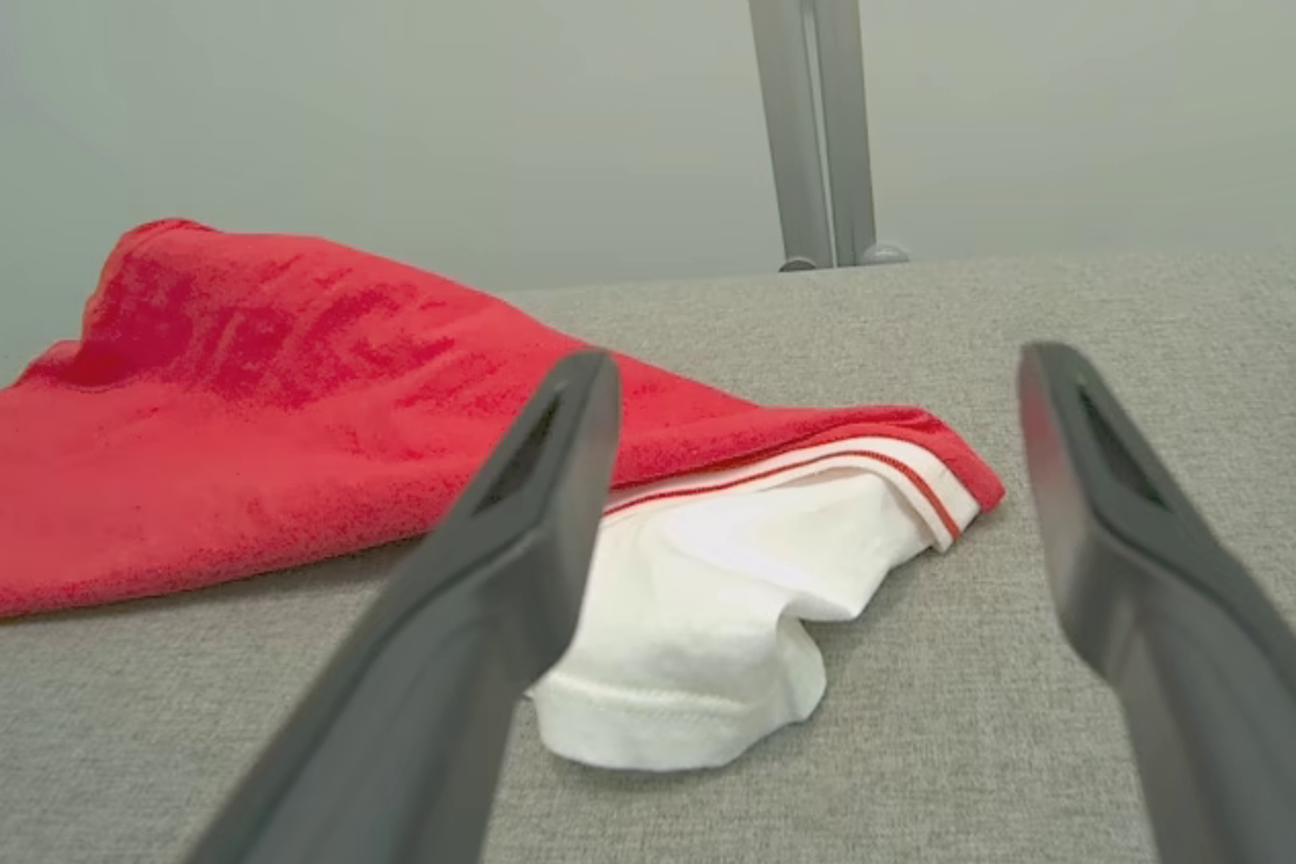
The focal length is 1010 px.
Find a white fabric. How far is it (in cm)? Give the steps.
Location: (758, 549)
Edges: (585, 762), (851, 440)
Size in the image = sqrt((851 - 585)^2 + (762 - 440)^2) = 418 px
Real size ≈ 10.6 cm
Distance = focal length * real size / size in the image = 1010 * 10.6 / 418 = 25.6 cm
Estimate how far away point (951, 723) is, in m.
0.238
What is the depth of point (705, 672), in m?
0.225
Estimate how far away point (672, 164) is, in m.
0.767
